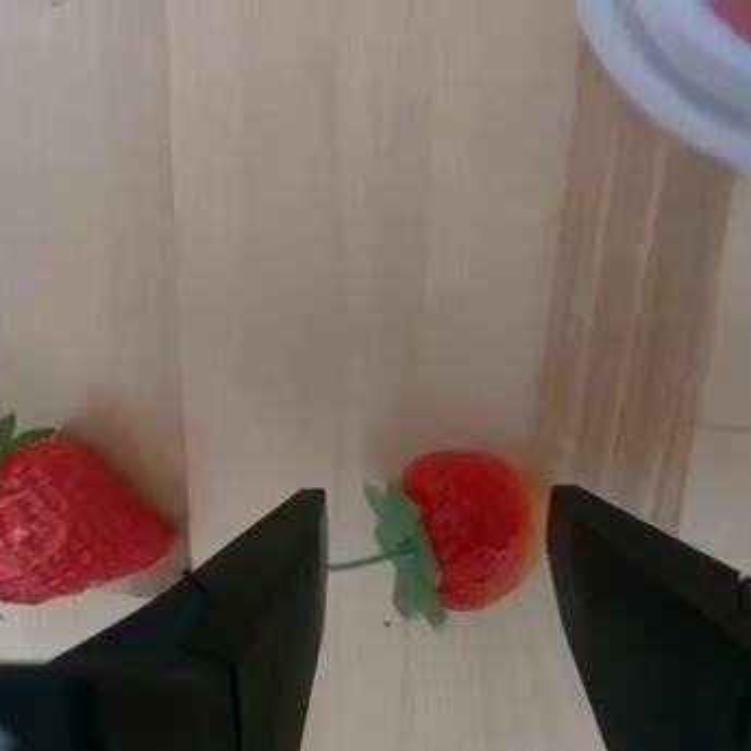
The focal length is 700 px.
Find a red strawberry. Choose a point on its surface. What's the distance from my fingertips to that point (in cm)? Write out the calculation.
Where the fingertips would meet: pixel (437, 516), depth ≈ 10.9 cm
Red strawberry: pixel (72, 534), depth ≈ 12.7 cm
Ahead = object depth - fingertip depth = 12.7 - 10.9 = 1.8 cm
Right of the fingertips ≈ -6.4 cm
Down from the fingertips ≈ 0.7 cm
Straight-line distance = sqrt(ahead^2 + right^2 + down^2) = sqrt(1.8^2 + (-6.4)^2 + 0.7^2) = 6.7 cm
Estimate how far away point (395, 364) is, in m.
0.12
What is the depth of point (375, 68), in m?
0.11
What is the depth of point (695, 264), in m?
0.11
